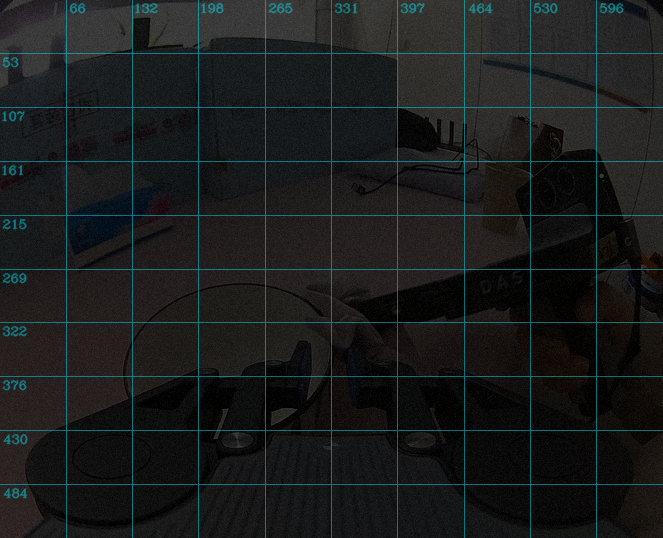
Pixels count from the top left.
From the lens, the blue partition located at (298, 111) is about 50.1 cm away.
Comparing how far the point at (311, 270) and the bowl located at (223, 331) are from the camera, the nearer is the bowl located at (223, 331).
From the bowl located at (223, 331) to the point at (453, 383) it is 13.7 cm.
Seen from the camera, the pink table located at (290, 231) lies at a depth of 37.8 cm.
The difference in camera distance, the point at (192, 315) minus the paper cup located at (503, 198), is -19.5 cm.
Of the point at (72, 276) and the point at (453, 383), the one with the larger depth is the point at (72, 276).
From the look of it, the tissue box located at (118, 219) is 31.8 cm from the camera.
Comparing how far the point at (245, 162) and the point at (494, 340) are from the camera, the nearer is the point at (494, 340).
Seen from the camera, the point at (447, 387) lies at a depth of 8.3 cm.
